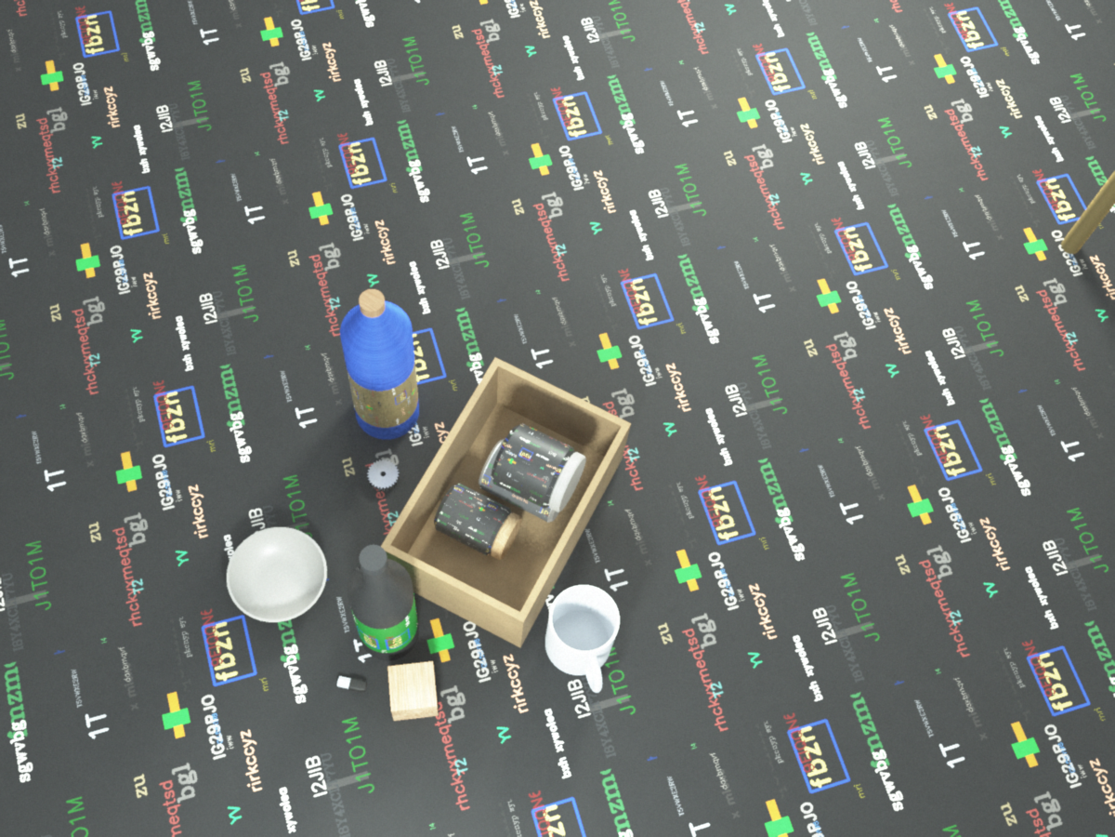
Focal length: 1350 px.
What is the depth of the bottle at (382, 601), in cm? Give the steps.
Actual size ≈ 7.2 cm
Edge pixels: (351, 607), (413, 597)
Size in pixels = √((413 - 351)² + (607 - 597)²) = 63 px
Distance from the camera = focal length × actual size / size in pixels = 1350 × 7.2 / 63 = 154.3 cm
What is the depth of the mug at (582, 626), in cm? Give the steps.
Actual size ≈ 11.4 cm
Edge pixels: (569, 673), (593, 587)
Size in pixels = √((593 - 569)² + (673 - 587)²) = 89 px
Distance from the camera = focal length × actual size / size in pixels = 1350 × 11.4 / 89 = 172.9 cm
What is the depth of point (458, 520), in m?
1.741
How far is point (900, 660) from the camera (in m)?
1.765
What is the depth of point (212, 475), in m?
1.818
